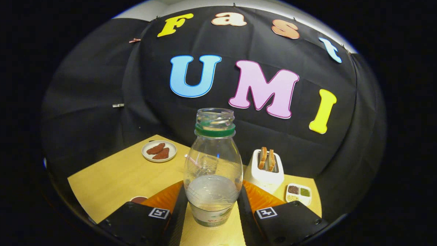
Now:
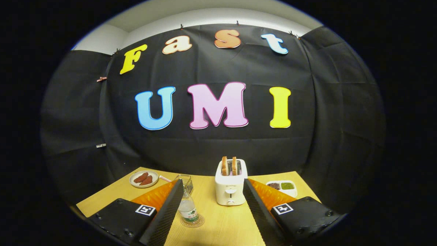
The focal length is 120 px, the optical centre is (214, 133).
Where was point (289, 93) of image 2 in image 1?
[335, 100]
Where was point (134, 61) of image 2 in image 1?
[176, 26]
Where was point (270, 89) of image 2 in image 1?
[320, 90]
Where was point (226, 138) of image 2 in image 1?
[262, 126]
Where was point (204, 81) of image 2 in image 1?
[256, 60]
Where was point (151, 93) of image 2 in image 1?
[191, 58]
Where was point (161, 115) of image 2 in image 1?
[198, 82]
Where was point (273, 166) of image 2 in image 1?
[294, 167]
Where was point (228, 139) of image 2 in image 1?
[264, 127]
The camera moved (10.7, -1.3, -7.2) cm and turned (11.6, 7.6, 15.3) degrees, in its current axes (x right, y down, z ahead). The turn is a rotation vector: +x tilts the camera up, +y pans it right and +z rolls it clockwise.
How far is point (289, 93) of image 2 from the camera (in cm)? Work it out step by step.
In image 1: (335, 100)
Lens distortion: too large to triangulate
Estimated depth ≈ 62.2 cm
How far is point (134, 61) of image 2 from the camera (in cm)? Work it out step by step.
In image 1: (176, 26)
Lens distortion: too large to triangulate
Estimated depth ≈ 67.0 cm
